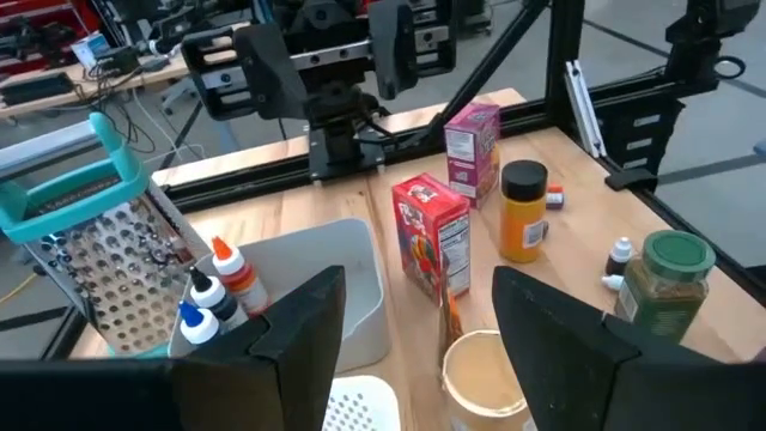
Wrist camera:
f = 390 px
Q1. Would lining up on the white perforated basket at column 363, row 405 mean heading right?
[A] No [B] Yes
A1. [A]

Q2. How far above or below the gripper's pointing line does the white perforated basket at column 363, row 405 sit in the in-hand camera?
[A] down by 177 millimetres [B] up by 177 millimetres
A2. [A]

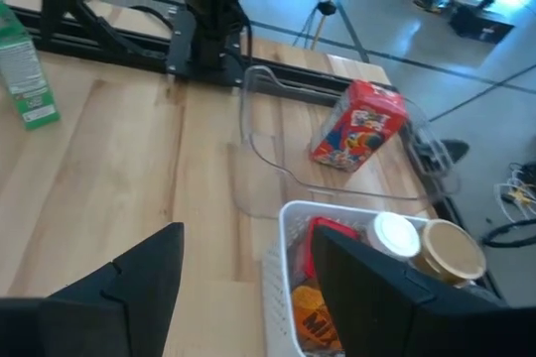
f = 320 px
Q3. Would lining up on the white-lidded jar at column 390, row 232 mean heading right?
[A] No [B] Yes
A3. [B]

